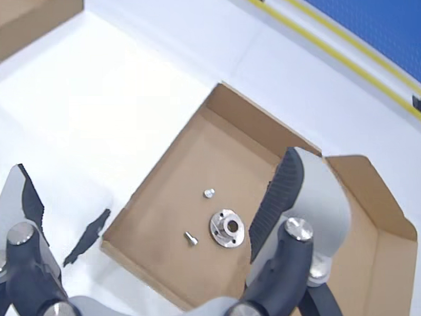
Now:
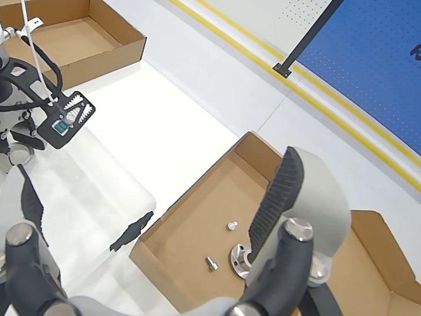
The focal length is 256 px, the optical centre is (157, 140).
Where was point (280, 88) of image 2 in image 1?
[256, 14]
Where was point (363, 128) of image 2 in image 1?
[344, 48]
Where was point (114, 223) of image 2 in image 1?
[77, 216]
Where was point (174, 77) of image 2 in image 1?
[141, 20]
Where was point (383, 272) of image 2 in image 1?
[370, 210]
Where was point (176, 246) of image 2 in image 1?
[150, 228]
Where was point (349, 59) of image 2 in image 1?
out of view
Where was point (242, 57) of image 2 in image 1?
out of view
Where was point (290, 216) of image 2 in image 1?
on the gripper
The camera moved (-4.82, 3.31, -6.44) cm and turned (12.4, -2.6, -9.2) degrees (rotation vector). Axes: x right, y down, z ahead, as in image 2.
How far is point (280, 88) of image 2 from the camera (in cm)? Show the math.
Same point in image 1: (256, 14)
Lens distortion: too large to triangulate
Depth ≈ 187.8 cm
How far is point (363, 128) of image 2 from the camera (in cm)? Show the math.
Same point in image 1: (344, 48)
Lens distortion: too large to triangulate
Depth ≈ 173.9 cm
